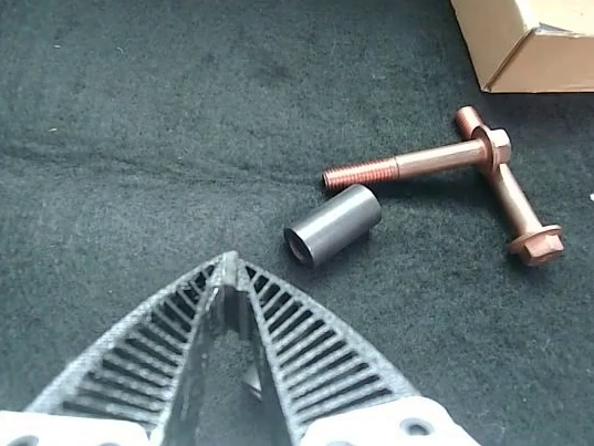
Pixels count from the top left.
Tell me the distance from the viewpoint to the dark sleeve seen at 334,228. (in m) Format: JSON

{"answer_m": 0.177}

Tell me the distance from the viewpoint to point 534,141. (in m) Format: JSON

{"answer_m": 0.225}

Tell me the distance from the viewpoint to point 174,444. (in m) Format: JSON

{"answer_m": 0.084}

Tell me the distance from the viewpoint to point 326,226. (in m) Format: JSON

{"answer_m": 0.176}

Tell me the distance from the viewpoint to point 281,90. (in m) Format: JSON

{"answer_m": 0.213}

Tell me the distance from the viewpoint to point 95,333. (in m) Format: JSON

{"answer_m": 0.164}

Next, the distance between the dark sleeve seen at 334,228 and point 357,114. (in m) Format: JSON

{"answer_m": 0.063}

